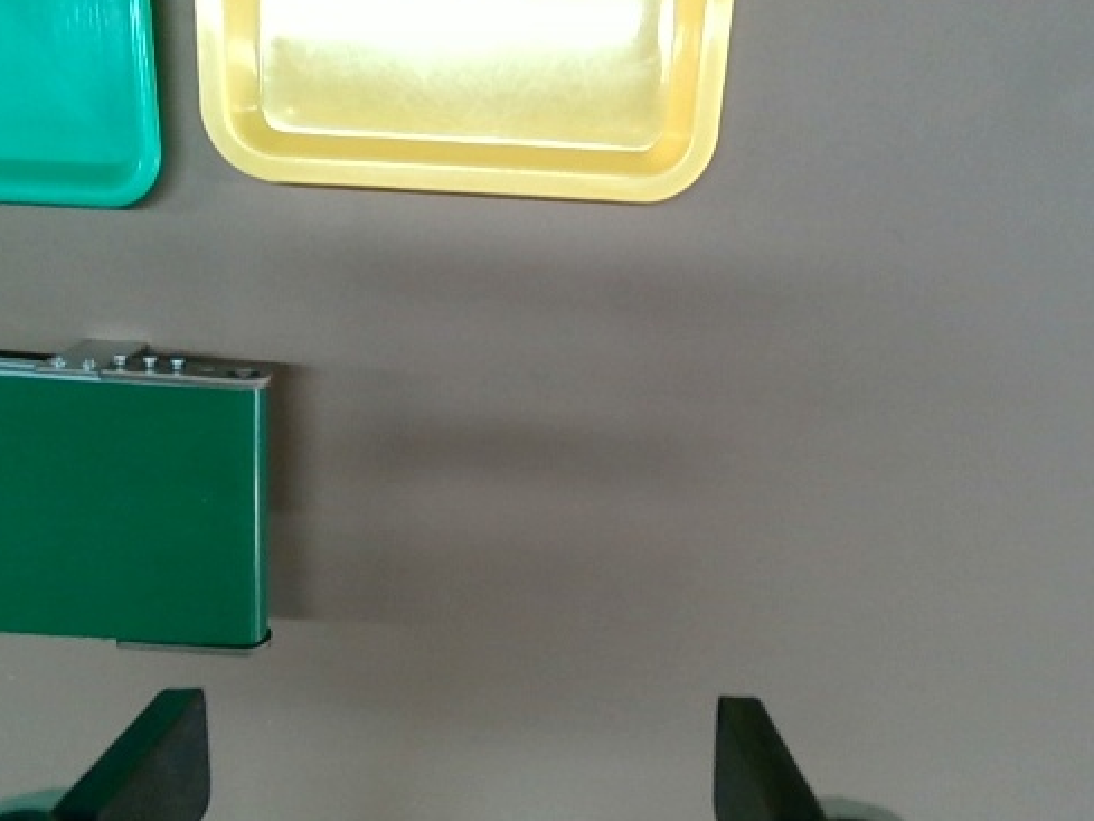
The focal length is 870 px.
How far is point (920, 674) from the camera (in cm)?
57.8
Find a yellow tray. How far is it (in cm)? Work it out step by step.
Location: (466, 19)
Edges: (197, 32), (730, 32)
Size in pixels = 730 - 197 = 533 px
True size ~ 26.7 cm
Depth = focal length * true size / size in pixels = 870 * 26.7 / 533 = 43.6 cm
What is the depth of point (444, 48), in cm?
45.6
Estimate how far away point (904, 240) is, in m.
0.493
